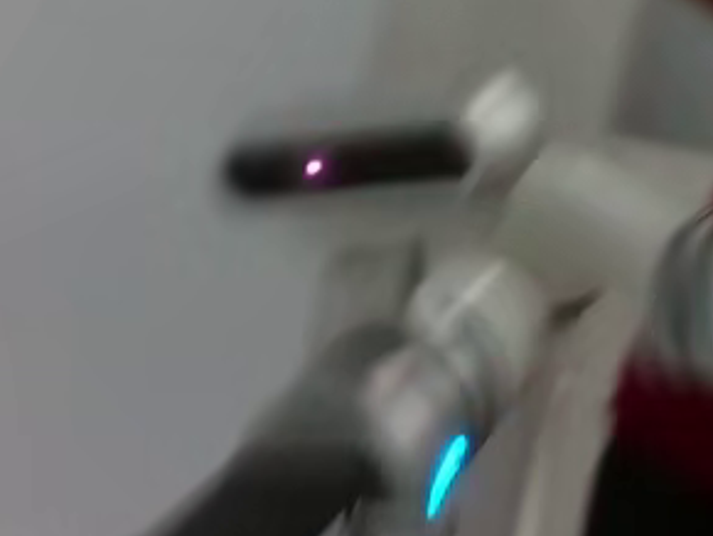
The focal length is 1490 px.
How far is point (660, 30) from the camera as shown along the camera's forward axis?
5.499ft

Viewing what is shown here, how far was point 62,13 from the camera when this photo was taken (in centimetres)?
73.2

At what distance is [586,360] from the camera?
1653mm

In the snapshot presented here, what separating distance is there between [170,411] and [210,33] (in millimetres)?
190

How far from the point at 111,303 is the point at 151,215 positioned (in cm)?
4.8

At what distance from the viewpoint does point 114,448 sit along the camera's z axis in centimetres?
75.6

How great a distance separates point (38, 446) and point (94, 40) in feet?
0.660

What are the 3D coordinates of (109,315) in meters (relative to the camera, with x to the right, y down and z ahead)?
(-0.122, 0.024, 0.750)

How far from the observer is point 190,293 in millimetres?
754

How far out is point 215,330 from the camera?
75.5cm

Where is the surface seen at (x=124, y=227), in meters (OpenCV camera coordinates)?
(-0.114, -0.020, 0.748)

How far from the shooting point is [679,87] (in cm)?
169.0

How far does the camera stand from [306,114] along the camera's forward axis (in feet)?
2.509

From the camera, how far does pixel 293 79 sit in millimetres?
752

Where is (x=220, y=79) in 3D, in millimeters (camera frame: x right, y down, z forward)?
(-67, -93, 745)
